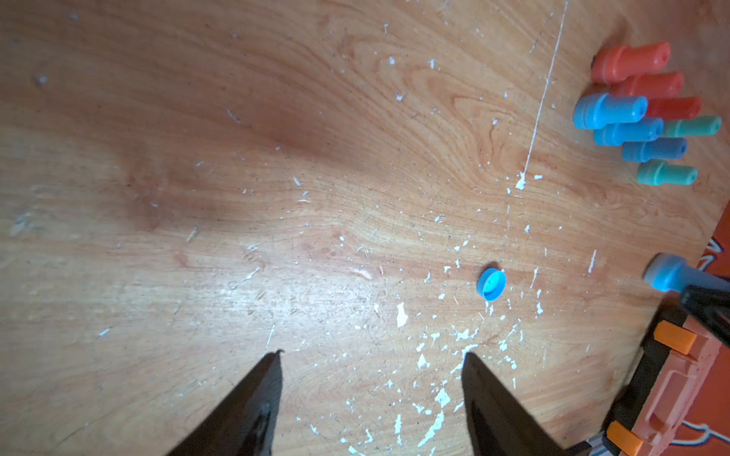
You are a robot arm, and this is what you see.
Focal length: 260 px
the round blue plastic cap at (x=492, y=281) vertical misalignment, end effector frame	down: 5.6 centimetres
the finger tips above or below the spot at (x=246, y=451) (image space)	above
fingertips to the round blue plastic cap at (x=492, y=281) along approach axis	11.4 centimetres
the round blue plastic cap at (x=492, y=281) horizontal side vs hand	right
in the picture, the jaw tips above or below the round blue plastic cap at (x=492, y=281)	below
